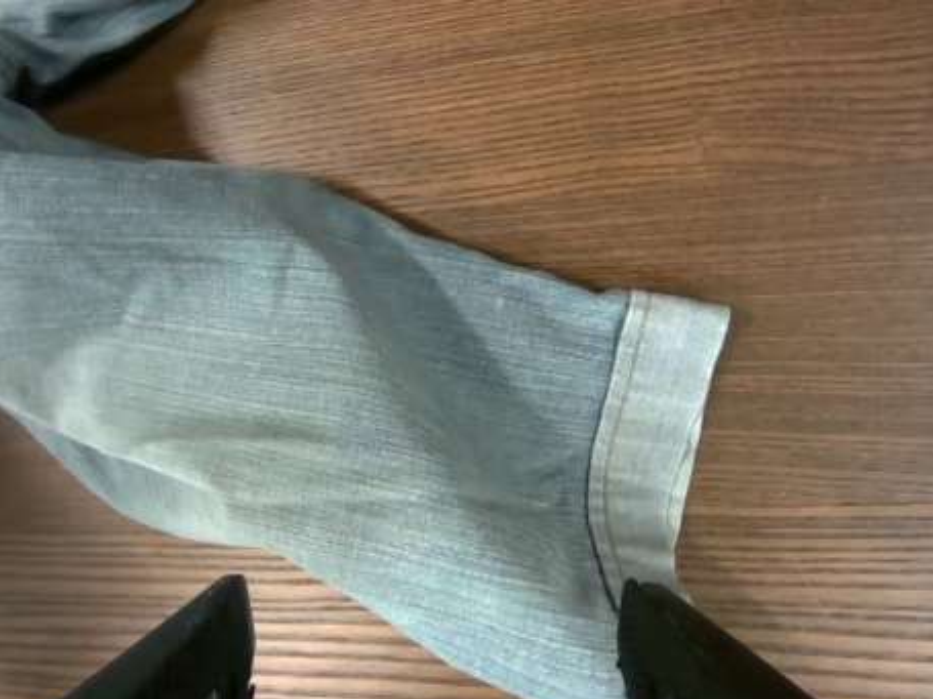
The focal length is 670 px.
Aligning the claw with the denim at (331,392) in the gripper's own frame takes 4.3 cm left and 3.5 cm down.
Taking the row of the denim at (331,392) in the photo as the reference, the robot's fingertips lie below it.
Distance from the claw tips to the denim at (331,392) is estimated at 14.9 cm.
